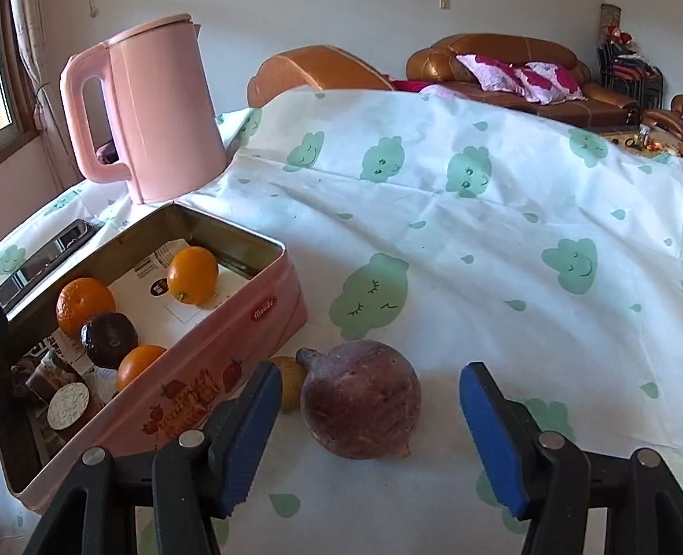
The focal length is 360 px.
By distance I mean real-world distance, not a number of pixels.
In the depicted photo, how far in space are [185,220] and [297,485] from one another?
0.716ft

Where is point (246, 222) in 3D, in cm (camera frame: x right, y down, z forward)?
(-8.2, -4.7, 29.7)

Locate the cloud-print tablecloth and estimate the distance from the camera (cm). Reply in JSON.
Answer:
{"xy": [510, 237], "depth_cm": 24.8}

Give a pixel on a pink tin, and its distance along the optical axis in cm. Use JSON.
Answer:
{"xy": [226, 375], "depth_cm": 16.8}

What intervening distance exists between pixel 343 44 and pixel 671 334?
100.98 inches

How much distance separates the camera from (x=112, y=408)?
0.119 metres

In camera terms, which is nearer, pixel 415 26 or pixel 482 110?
pixel 482 110

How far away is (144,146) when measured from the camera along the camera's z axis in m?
0.343

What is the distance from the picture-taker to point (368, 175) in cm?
34.9

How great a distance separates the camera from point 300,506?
0.413 ft

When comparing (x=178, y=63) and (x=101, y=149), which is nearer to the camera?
(x=178, y=63)

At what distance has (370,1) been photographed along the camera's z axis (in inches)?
76.54

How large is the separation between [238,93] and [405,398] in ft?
7.935

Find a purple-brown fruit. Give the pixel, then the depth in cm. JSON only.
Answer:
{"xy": [361, 399], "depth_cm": 11.4}

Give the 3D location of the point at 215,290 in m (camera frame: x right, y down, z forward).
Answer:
(-0.088, 0.009, 0.238)

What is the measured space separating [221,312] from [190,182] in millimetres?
290

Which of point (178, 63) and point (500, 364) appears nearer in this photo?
point (500, 364)

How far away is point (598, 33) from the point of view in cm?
255.0

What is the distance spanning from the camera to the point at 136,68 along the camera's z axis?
0.287 meters

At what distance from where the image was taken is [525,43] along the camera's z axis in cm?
224.2

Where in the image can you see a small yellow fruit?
(290, 380)
